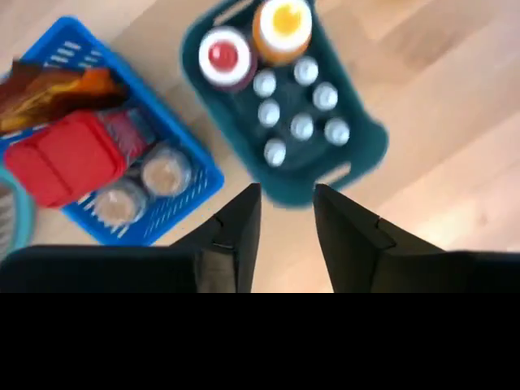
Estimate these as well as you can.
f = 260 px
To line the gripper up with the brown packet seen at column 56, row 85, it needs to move 122 mm left.
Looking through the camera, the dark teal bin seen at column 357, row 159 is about 210 mm away.
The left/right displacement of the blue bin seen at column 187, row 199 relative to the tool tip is 69 mm left.
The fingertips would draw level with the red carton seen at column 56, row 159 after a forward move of 52 mm.
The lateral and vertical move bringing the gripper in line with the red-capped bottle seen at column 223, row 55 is 30 mm left and 54 mm up.
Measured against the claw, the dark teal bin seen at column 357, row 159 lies right.
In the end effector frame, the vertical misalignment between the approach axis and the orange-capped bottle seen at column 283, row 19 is 71 mm up.
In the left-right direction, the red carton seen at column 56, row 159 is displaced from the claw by 137 mm left.
